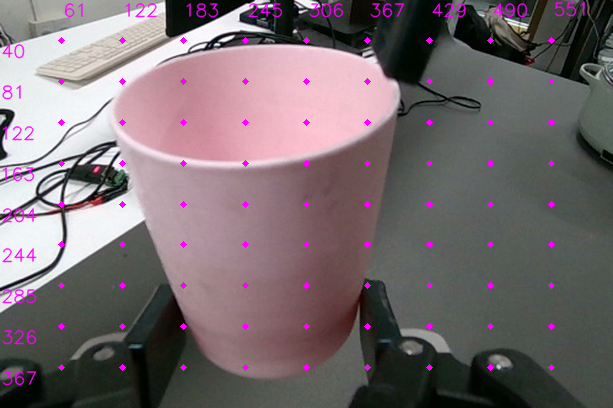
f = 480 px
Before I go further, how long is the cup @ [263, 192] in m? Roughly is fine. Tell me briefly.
The longest side of the cup @ [263, 192] is approximately 0.10 meters.
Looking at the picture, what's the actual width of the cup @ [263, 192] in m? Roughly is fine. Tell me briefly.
The physical width of the cup @ [263, 192] comes out to 0.06 meters.
